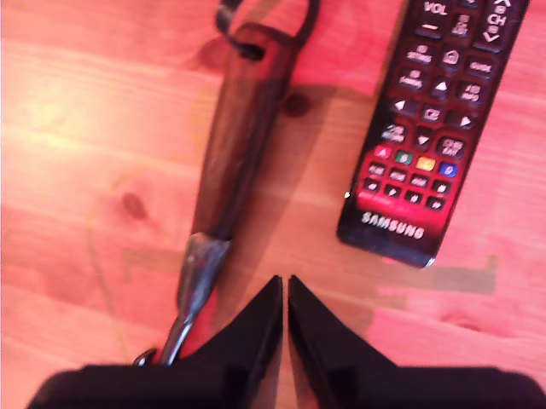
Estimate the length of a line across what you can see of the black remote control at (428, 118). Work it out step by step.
Physical span ~ 4.3 cm
Endpoints: (378, 102), (479, 135)
Span in pixels = sqrt((479 - 378)**2 + (135 - 102)**2) = 106 px
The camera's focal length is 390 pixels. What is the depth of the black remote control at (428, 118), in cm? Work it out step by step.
Depth = focal length * physical span / span in pixels = 390 * 4.3 / 106 = 15.8 cm
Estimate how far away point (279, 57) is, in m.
0.17
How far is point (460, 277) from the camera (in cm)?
19.0
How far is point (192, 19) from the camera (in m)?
0.20
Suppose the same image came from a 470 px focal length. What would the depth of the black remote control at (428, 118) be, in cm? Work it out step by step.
Depth = focal length * physical span / span in pixels = 470 * 4.3 / 106 = 19.1 cm
